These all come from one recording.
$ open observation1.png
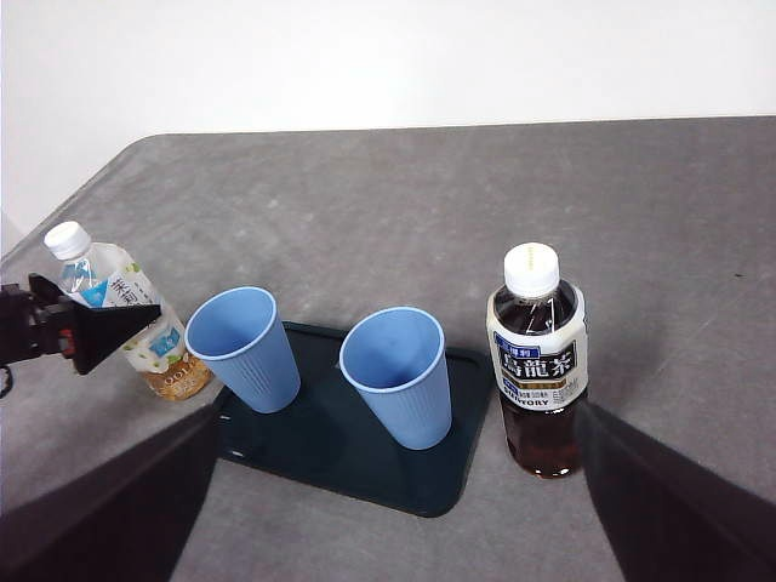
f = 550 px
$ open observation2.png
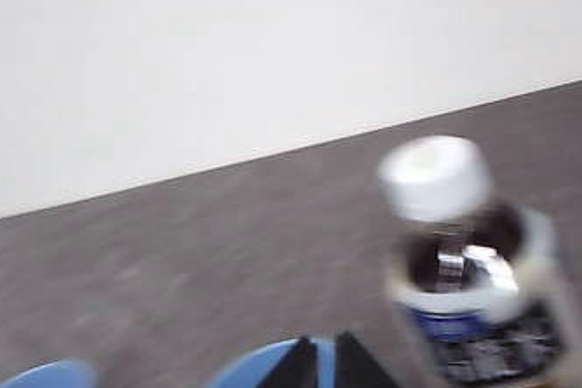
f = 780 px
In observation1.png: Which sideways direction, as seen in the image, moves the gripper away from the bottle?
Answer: left
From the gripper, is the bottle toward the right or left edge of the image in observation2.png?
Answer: right
